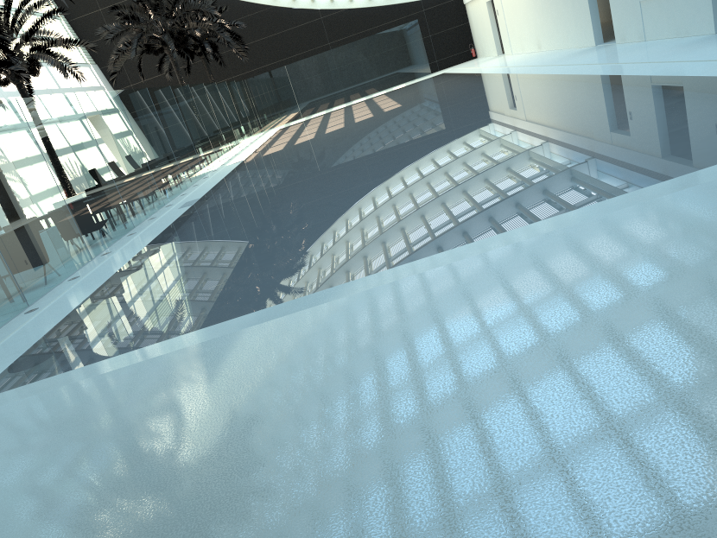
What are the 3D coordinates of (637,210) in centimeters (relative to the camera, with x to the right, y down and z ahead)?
(199, -41, 552)

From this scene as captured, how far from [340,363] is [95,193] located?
11255 millimetres

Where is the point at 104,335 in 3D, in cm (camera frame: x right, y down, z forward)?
(-247, 65, 742)

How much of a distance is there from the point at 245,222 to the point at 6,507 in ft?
26.7

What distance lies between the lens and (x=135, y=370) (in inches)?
225

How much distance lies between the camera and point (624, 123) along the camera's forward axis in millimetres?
9326

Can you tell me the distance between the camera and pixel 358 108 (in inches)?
1341

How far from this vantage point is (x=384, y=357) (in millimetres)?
4277

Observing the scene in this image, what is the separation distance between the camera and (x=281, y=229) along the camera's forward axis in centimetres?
1011

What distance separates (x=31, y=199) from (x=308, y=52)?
32.3 meters

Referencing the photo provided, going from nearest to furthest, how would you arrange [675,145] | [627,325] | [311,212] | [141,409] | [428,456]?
[428,456], [627,325], [141,409], [675,145], [311,212]

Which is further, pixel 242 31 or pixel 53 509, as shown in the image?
pixel 242 31

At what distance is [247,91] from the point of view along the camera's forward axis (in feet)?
134

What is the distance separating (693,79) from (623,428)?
951 cm

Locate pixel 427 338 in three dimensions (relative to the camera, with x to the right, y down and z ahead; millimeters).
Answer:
(398, 397, 4366)

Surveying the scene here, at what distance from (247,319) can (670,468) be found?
4.29 metres

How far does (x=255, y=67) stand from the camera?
42530 millimetres

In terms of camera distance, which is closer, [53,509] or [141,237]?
[53,509]

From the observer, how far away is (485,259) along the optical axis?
218 inches

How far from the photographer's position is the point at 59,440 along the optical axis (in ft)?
15.4

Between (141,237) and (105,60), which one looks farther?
(105,60)

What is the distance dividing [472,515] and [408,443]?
2.29ft

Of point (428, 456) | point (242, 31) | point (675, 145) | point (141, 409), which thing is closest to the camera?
point (428, 456)
